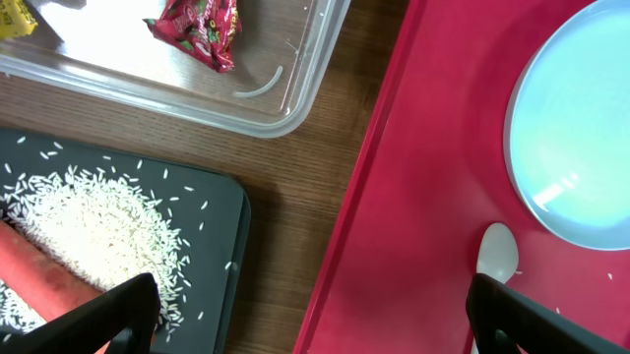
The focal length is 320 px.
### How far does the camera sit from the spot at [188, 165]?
226 mm

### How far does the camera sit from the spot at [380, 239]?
246 mm

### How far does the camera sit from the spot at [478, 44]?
229 mm

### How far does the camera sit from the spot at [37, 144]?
213 mm

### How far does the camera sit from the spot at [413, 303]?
257 mm

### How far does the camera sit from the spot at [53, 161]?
215 mm

